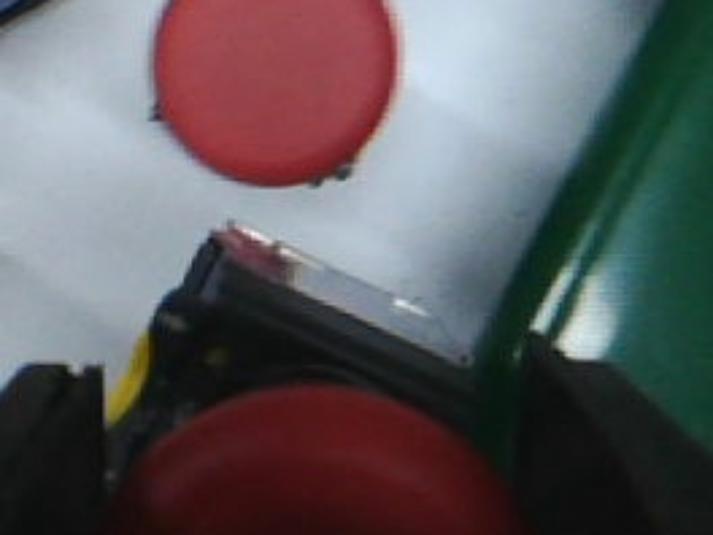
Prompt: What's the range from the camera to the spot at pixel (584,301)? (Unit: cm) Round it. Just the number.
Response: 21

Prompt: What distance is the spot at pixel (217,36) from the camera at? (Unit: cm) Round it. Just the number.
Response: 20

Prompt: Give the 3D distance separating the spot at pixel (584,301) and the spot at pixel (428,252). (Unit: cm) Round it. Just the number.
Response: 7

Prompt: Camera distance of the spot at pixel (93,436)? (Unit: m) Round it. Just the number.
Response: 0.12

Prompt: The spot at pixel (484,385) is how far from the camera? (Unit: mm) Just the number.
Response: 215

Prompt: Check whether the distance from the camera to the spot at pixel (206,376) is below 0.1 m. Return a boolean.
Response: false

